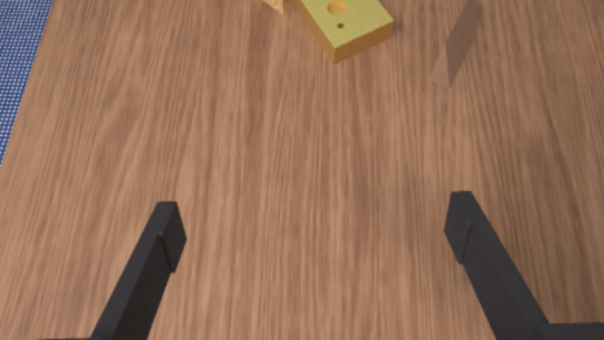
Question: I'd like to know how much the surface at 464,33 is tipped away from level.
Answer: 67 degrees.

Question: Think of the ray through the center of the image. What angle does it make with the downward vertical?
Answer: 23 degrees.

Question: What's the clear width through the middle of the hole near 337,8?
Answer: 2 cm.

